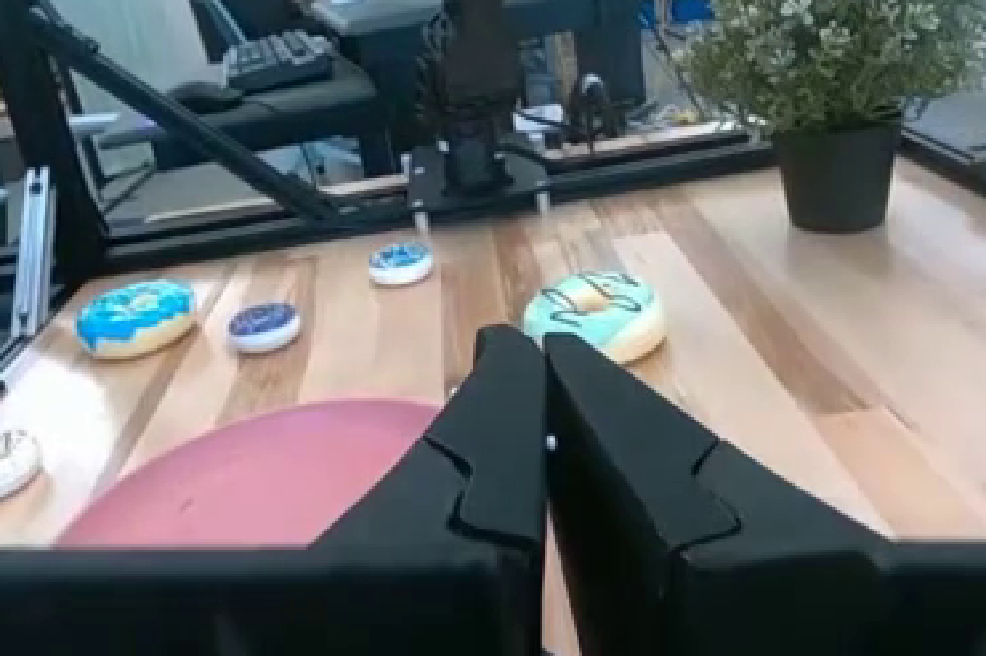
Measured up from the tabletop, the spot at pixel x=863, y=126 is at 8 cm.
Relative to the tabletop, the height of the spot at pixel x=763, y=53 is 14 cm.
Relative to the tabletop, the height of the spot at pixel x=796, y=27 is 15 cm.
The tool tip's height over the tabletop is 20 cm.
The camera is 26 cm above the tabletop.
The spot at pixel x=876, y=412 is 0 cm above the tabletop.
